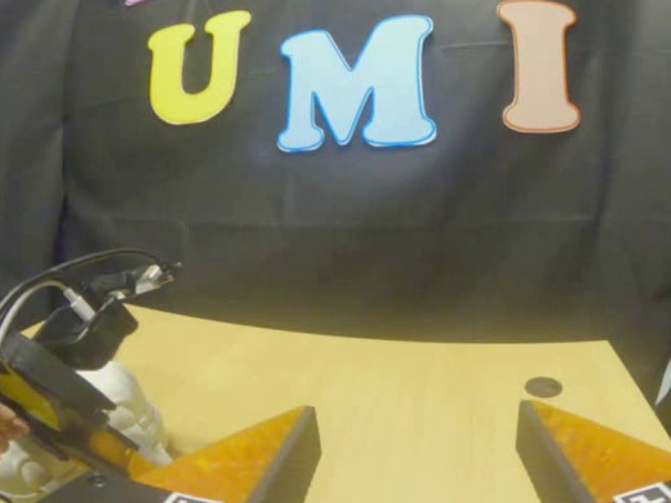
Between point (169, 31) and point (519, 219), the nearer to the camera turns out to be point (519, 219).
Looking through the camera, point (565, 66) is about 644 mm away.
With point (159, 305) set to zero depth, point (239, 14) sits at -201 mm.
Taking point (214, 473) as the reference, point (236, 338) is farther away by 655 mm.
